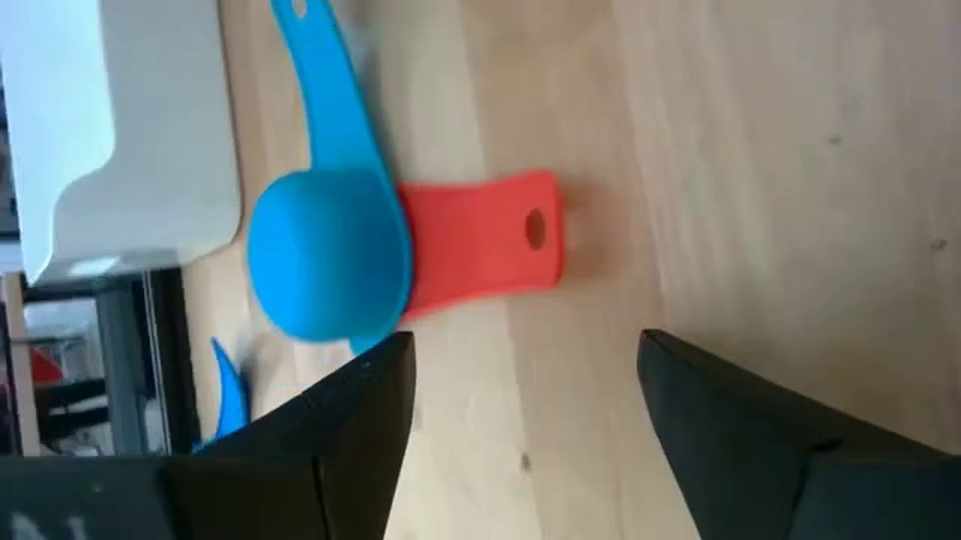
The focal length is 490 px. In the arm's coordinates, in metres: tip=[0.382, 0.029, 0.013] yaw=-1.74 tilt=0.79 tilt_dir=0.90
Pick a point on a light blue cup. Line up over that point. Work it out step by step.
Light blue cup: at (328, 242)
Where the gripper would land: (577, 348)
Gap right in the picture: about -0.070 m
Gap up in the picture: about 0.030 m
Picture right, in the arm's axes = (cos(yaw), sin(yaw)) = (cos(-1.74), sin(-1.74)) = (-0.168, -0.986)
Picture up, in the arm's axes = (-sin(yaw), cos(yaw)) = (0.986, -0.168)
Move = gap right * picture right + gap up * picture up = -0.070 * (-0.168, -0.986) + 0.030 * (0.986, -0.168) = (0.041, 0.064) m
New position = tip + move = (0.382, 0.029) + (0.041, 0.064) = (0.423, 0.093) m
Distance to move = sqrt(0.041^2 + 0.064^2) = 0.076 m
Already lined up (within 0.02 m)? 0.076 >= 0.02, so no
